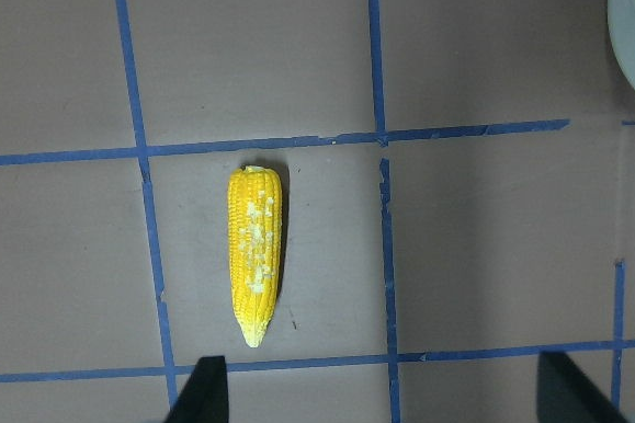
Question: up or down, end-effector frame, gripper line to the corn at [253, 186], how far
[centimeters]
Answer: Up: 2.0 centimetres.

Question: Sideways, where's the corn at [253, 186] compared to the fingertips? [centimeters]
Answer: Left: 9.3 centimetres.

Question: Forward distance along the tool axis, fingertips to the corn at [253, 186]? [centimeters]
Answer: About 31.1 centimetres.

